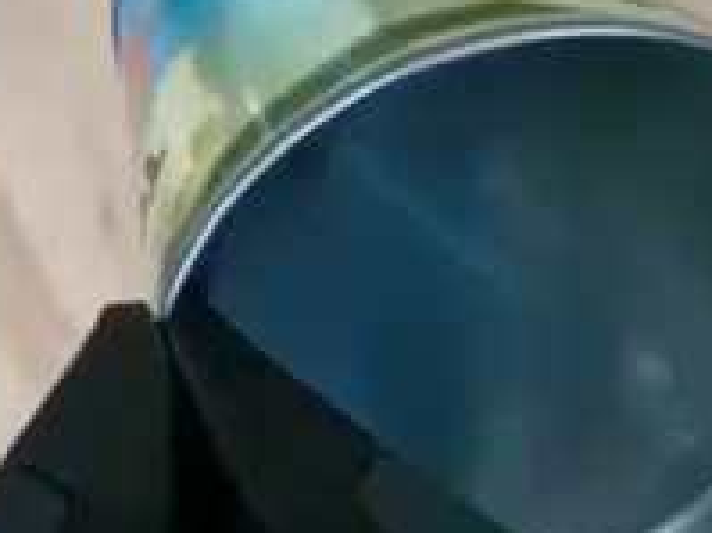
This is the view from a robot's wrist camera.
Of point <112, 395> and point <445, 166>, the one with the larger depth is point <445, 166>.
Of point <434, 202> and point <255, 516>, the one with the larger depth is point <434, 202>.
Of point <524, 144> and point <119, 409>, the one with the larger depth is point <524, 144>.
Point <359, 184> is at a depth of 12.7 centimetres.
